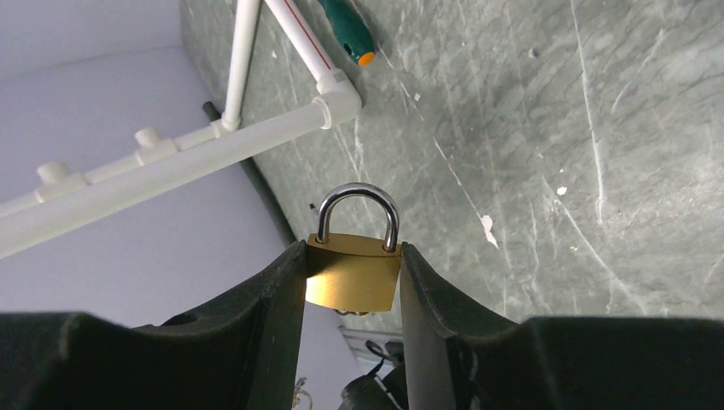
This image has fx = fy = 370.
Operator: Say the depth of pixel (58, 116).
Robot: ~26.7 inches
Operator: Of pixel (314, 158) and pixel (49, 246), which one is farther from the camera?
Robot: pixel (49, 246)
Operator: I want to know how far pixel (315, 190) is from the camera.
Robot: ~22.8 inches
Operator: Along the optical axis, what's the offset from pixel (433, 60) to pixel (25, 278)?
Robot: ~11.8 inches
